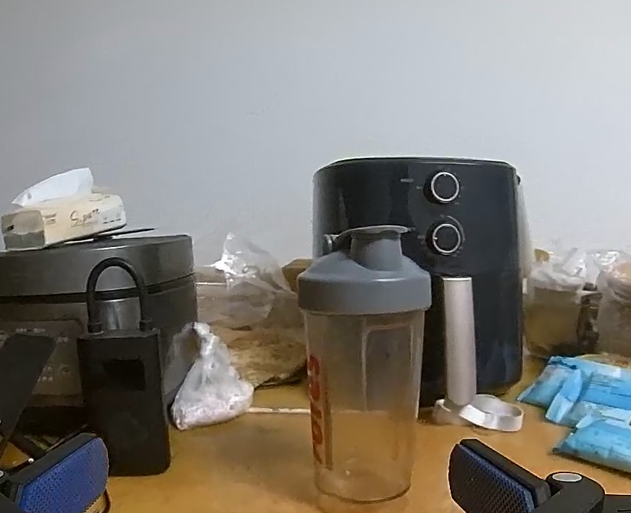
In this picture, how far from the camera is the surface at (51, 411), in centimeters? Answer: Estimated at 48.3 cm.
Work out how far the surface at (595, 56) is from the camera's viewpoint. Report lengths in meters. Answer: It's roughly 1.089 m from the lens.
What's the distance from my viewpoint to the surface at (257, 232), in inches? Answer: Roughly 41.2 in.
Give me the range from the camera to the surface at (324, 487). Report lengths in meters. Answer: The surface at (324, 487) sits about 0.373 m away.
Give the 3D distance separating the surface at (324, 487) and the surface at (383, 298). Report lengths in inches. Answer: About 5.9 in apart.
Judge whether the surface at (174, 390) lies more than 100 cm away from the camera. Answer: No.
